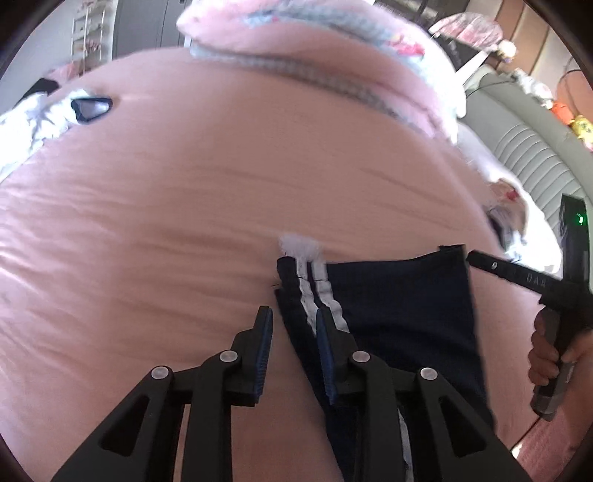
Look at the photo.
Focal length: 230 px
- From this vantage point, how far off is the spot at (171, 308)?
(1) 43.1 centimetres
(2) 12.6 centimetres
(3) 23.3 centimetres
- 2
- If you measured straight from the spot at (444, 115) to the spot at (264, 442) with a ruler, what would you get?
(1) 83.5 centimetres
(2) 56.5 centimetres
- 1
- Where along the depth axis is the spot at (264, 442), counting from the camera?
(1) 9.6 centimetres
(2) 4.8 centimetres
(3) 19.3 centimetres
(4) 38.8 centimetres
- 1
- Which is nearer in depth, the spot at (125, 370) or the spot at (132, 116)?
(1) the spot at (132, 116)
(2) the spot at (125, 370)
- 2
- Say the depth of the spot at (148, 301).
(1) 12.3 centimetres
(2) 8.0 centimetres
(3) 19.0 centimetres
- 1
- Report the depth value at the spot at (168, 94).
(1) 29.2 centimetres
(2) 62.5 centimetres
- 1
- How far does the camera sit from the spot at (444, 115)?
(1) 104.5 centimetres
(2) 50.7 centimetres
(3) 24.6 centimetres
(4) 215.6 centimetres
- 2
